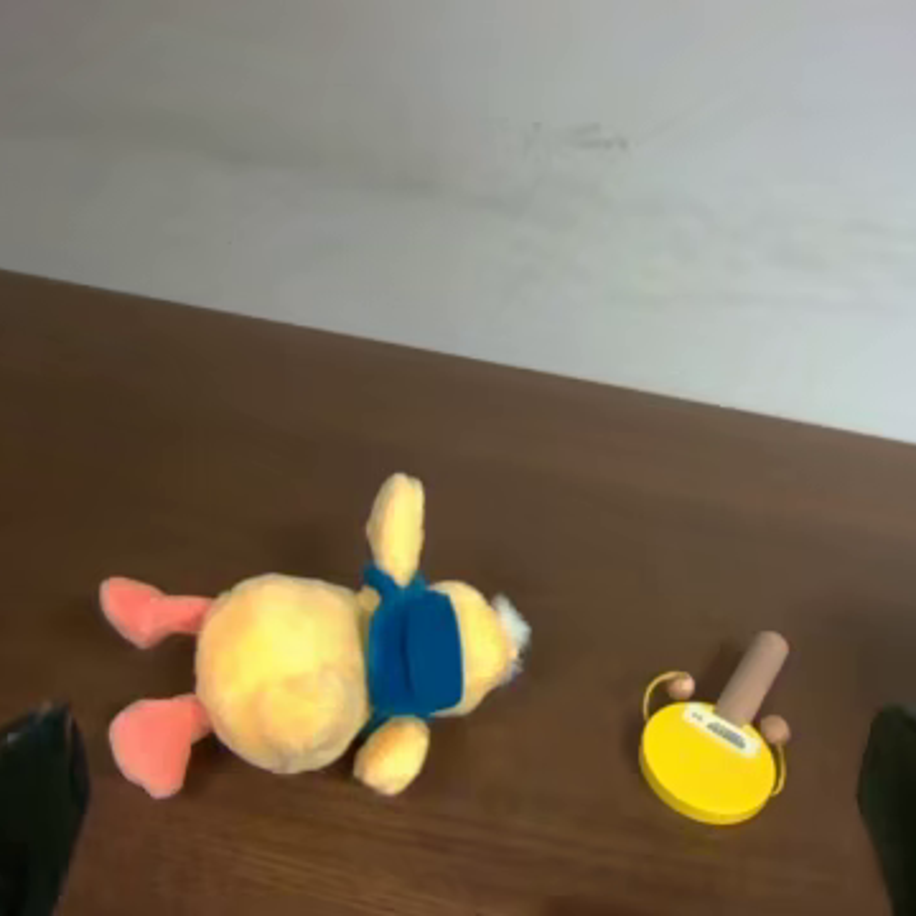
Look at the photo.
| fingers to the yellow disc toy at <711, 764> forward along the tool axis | 6.2 inches. |
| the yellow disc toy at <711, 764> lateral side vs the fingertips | Right. |
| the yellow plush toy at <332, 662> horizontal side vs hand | Left. |
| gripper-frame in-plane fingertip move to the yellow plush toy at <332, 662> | Left: 1.9 inches, down: 4.2 inches. |
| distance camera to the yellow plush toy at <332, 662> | 10.7 inches. |
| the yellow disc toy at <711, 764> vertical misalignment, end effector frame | Down: 6.6 inches. |
